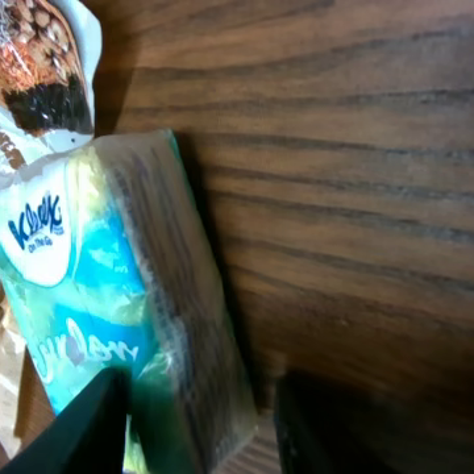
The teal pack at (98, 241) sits 4.3 cm from the gripper's fingertips.
